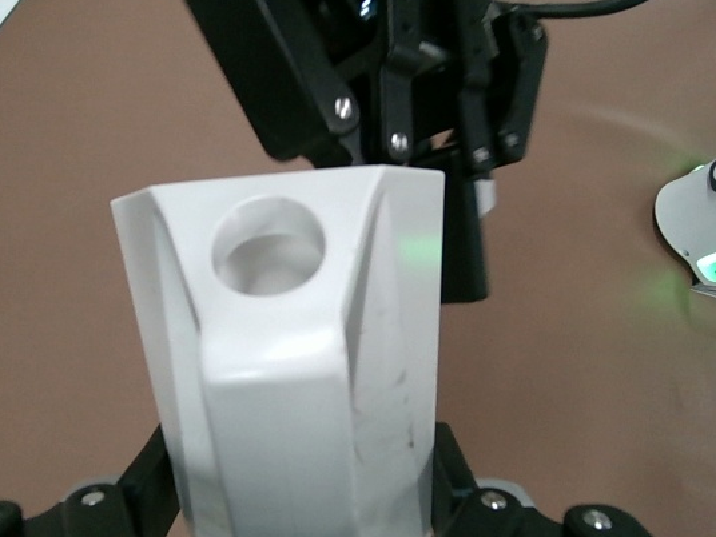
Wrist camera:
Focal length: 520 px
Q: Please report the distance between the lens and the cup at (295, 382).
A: Roughly 104 mm.
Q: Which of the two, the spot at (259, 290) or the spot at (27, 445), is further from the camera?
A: It's the spot at (27, 445).
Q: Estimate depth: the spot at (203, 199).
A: Roughly 115 mm from the viewpoint.
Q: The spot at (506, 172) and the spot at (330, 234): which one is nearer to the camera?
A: It's the spot at (330, 234).
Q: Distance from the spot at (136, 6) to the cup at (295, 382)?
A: Somewhere around 789 mm.
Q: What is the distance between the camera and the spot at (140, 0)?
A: It's roughly 720 mm from the lens.
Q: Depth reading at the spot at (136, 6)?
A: It's 716 mm away.
